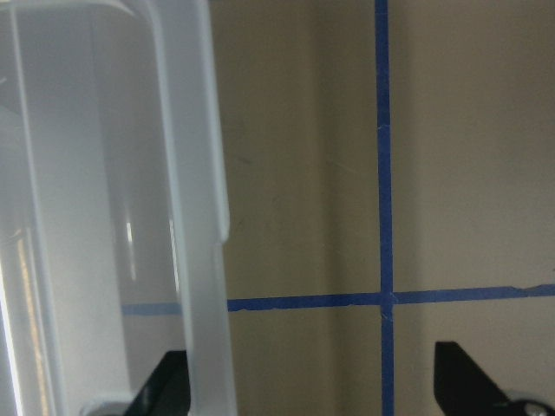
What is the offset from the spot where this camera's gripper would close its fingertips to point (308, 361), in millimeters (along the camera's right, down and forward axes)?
(12, 68, 170)

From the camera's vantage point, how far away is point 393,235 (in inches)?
12.63

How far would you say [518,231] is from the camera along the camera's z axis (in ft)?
1.058

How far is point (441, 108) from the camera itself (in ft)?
1.022

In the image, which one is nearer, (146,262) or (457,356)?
(457,356)

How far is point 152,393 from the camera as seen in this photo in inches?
4.49

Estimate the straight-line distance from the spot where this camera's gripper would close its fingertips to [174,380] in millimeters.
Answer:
56

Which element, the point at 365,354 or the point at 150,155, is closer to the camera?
the point at 150,155

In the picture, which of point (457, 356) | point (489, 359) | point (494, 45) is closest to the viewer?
point (457, 356)

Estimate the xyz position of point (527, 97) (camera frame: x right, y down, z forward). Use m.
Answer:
(0.193, -0.086, 0.312)

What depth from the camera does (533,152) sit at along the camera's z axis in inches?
12.45

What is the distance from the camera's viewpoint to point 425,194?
0.318 m

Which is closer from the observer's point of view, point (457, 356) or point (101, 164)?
point (457, 356)

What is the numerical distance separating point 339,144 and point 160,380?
23.2cm

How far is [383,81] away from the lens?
0.309 meters

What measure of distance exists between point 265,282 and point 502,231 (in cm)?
19.4

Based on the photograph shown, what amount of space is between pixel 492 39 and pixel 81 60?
0.311 meters

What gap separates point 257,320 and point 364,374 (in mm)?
99

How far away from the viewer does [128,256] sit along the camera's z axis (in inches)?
12.46

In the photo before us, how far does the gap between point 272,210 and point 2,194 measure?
20.3 centimetres

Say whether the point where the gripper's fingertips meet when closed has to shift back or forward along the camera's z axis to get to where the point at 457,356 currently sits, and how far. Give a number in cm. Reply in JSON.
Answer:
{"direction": "back", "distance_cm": 3.0}

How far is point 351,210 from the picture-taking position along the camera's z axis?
1.044 ft

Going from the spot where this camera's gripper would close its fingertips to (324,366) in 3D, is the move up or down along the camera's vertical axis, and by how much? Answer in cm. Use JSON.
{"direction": "down", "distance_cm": 7.2}

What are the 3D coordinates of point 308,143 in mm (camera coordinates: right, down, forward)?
(22, -50, 312)

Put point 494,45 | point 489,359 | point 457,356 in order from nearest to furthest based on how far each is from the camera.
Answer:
point 457,356
point 494,45
point 489,359

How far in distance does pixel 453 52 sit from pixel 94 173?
29.0 centimetres

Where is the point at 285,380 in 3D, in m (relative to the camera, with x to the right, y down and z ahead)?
(0.005, 0.141, 0.331)
